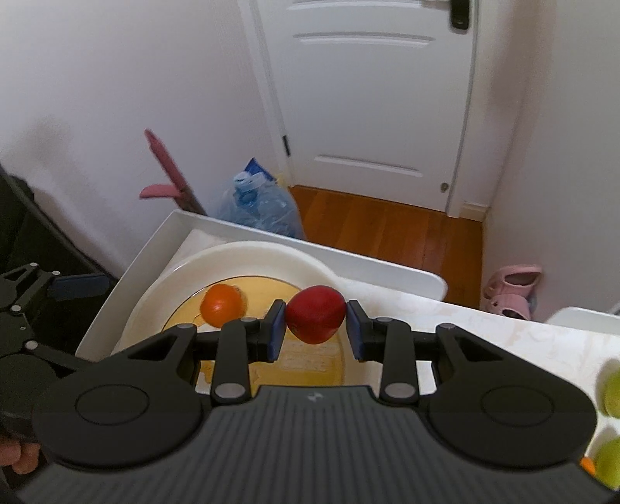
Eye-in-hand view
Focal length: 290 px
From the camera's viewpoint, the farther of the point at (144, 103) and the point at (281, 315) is the point at (144, 103).
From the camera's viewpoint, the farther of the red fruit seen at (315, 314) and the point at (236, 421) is the red fruit seen at (315, 314).
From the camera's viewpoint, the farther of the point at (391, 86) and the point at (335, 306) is the point at (391, 86).
